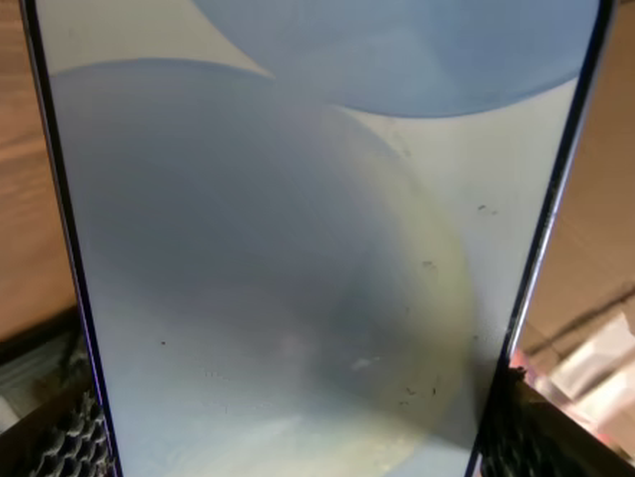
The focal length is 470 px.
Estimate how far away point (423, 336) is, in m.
0.083
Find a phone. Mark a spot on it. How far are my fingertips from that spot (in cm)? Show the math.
Where the fingertips would meet: pixel (272, 398), depth ≈ 9.5 cm
Phone: pixel (312, 124), depth ≈ 6.8 cm
Forward = object depth - fingertip depth = 6.8 - 9.5 = -2.7 cm
Right of the fingertips ≈ 0.6 cm
Down from the fingertips ≈ -5.0 cm
Straight-line distance = sqrt(forward^2 + right^2 + down^2) = sqrt((-2.7)^2 + 0.6^2 + (-5.0)^2) = 5.7 cm
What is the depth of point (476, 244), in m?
0.075
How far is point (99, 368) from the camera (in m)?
0.086
